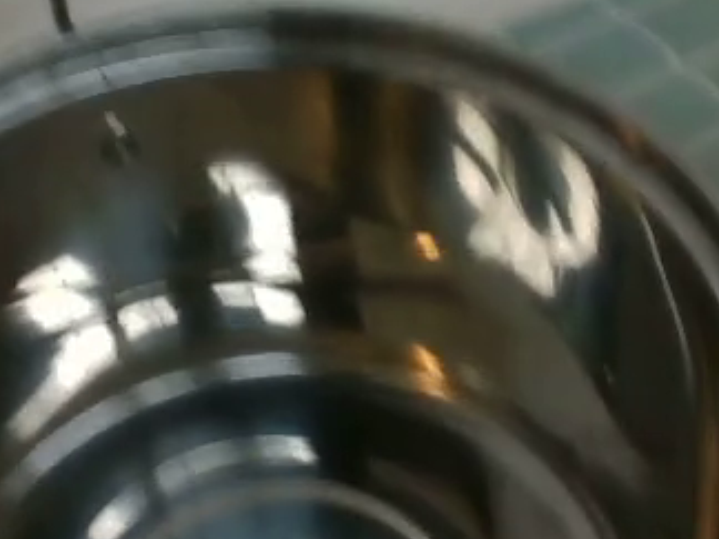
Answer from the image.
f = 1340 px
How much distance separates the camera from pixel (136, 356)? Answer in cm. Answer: Its depth is about 43.5 cm.
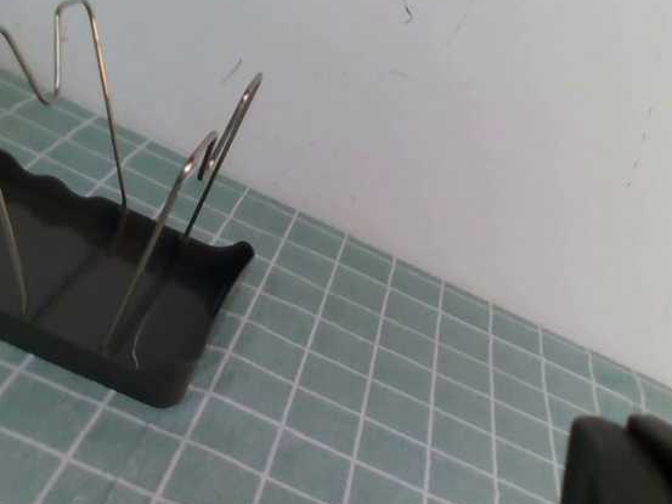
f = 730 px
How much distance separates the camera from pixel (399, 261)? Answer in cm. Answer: Its depth is about 64.8 cm.
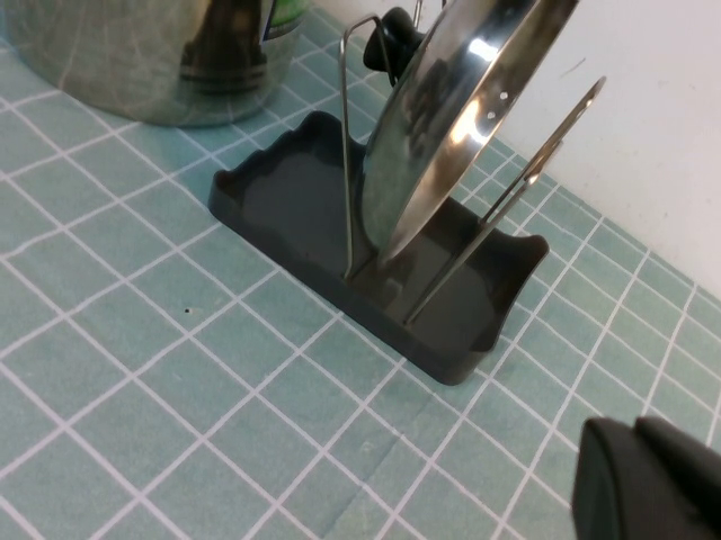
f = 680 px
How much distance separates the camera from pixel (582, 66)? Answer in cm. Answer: Its depth is about 56.7 cm.
